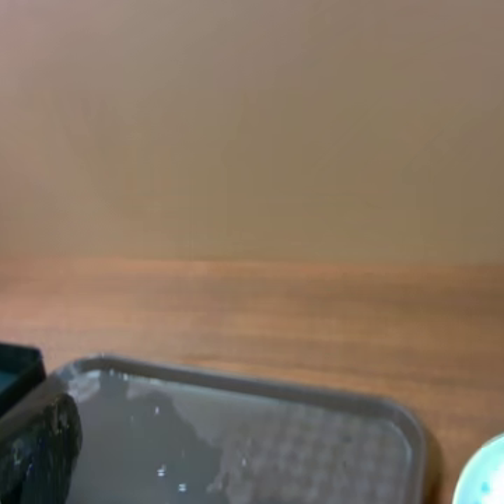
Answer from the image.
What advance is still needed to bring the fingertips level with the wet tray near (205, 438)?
0.228m.
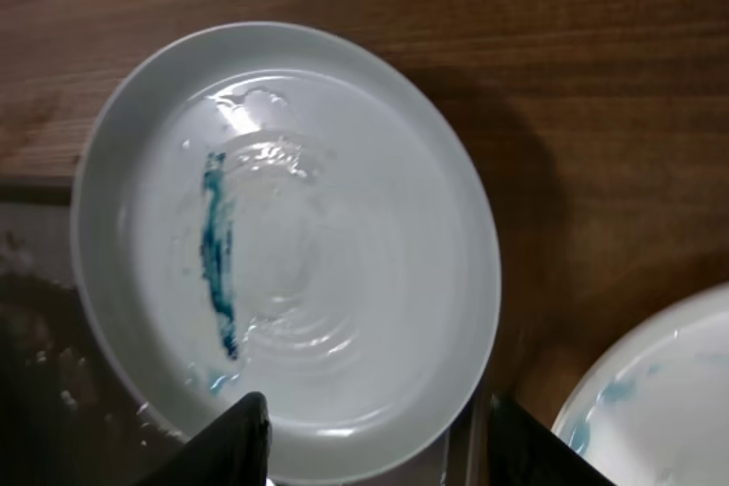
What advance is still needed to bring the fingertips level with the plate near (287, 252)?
0.103m.
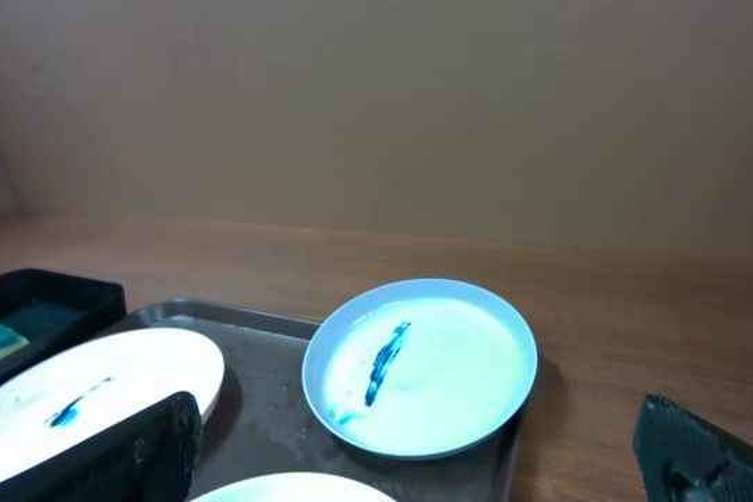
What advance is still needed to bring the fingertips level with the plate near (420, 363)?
0.230m.
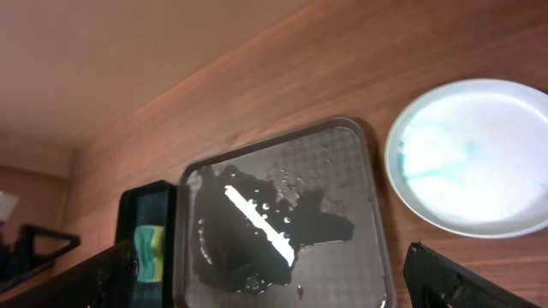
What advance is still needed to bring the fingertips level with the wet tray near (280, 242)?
0.273m.
